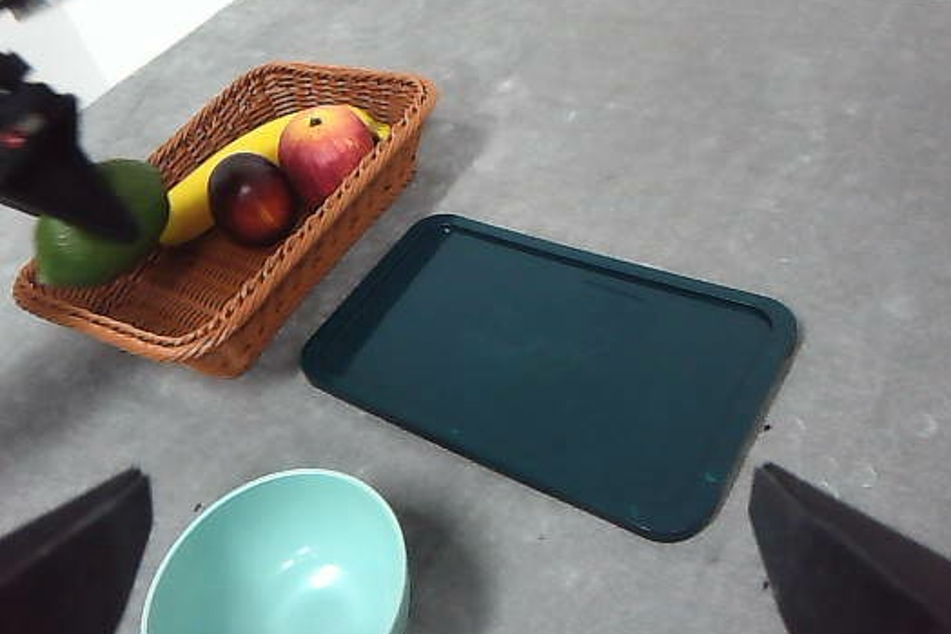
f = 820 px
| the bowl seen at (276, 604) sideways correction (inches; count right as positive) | -3.3 |
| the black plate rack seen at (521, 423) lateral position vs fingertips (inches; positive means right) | no black plate rack in view |
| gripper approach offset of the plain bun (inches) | plain bun not found |
